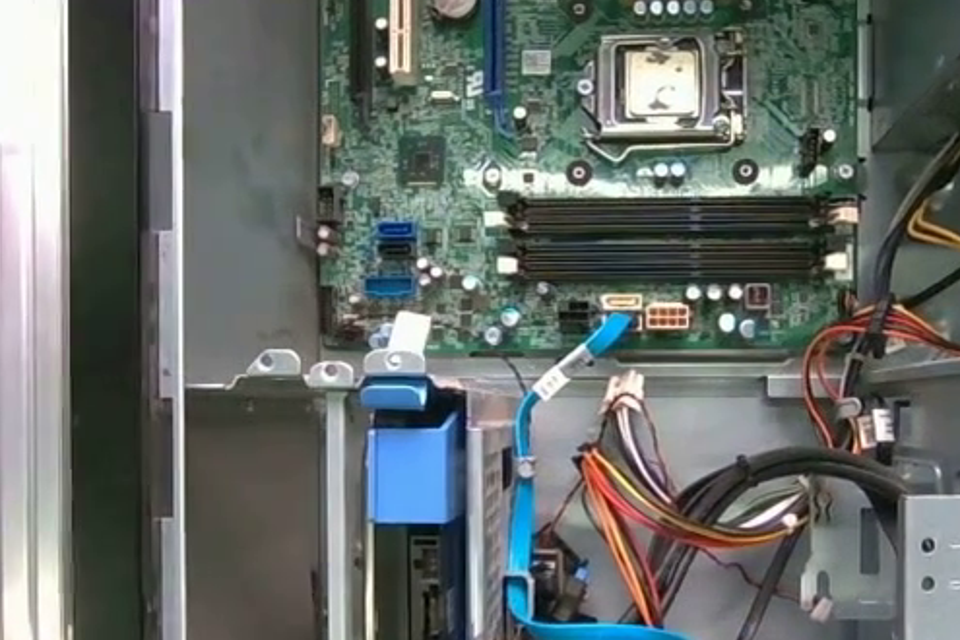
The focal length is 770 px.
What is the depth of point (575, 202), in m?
0.351
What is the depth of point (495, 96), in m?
0.356
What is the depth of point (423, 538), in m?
0.220
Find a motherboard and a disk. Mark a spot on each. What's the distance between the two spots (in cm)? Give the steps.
Motherboard: pixel (602, 134), depth ~ 35.1 cm
Disk: pixel (417, 600), depth ~ 22.0 cm
Gap across the image ~ 19.0 cm
Depth gap = 35.1 - 22.0 = 13.1 cm
Total distance = sqrt(gap across the image**2 + depth gap**2) = sqrt(19.0**2 + 13.1**2) = 23.1 cm
